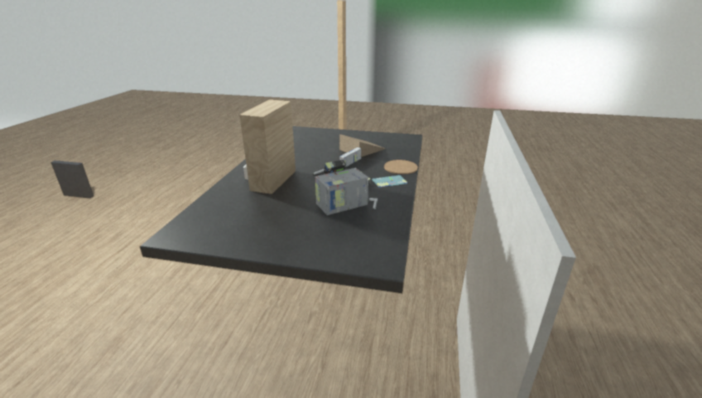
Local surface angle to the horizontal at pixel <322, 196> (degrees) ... 90 deg
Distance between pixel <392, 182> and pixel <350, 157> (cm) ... 17.4 cm
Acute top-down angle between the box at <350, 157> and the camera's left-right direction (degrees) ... 55 deg
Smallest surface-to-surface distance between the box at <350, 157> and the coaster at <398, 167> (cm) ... 8.9 cm
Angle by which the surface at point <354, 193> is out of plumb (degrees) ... 0 deg
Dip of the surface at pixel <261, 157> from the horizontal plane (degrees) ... 90 deg
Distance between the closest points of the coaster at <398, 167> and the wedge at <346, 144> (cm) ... 9.3 cm
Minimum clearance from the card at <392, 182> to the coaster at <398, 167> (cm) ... 1.1 cm
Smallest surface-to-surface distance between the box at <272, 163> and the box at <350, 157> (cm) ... 13.2 cm
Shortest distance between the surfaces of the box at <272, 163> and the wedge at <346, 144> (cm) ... 21.2 cm
